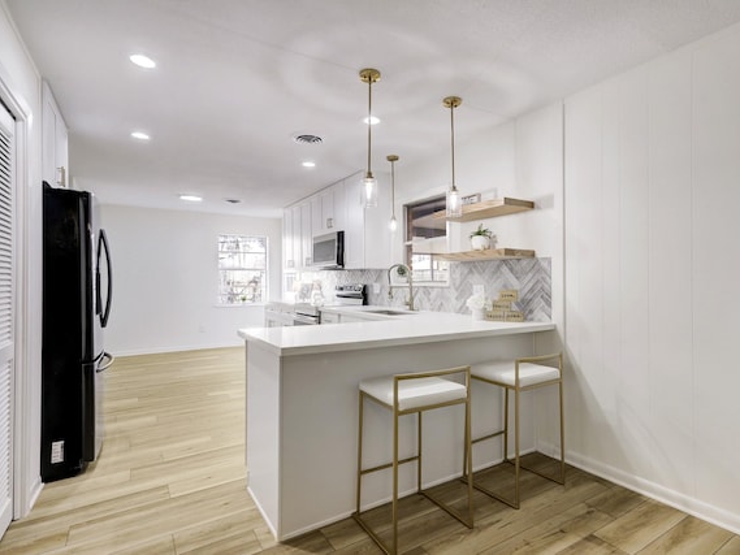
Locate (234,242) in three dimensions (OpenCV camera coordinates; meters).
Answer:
(-2.38, -0.62, 7.78)

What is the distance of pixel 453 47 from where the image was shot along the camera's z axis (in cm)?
214

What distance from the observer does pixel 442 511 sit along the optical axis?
2156 millimetres

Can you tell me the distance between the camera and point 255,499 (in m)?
2.29

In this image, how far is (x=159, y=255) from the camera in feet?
23.3

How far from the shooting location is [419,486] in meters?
2.36

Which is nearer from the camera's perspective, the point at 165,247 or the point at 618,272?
the point at 618,272

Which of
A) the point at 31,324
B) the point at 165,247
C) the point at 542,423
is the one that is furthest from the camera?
the point at 165,247

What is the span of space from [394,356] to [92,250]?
77.0 inches

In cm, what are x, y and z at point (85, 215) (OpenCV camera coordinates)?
(-167, -37, 263)

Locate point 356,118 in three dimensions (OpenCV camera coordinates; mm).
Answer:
(-89, -1133, 3104)

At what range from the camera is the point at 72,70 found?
2.46 m

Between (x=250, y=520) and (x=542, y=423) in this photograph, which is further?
(x=542, y=423)

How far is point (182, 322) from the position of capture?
23.8ft

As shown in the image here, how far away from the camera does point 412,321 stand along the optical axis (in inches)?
121

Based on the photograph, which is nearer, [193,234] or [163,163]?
[163,163]

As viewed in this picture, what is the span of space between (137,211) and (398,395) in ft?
21.3

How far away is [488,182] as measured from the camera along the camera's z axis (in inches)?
131

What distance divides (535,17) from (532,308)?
5.88 ft

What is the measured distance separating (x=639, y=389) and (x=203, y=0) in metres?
2.84

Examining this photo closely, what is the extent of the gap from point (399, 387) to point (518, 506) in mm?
913

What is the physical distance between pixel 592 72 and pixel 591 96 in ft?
0.68

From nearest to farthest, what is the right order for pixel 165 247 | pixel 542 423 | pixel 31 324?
pixel 31 324 < pixel 542 423 < pixel 165 247
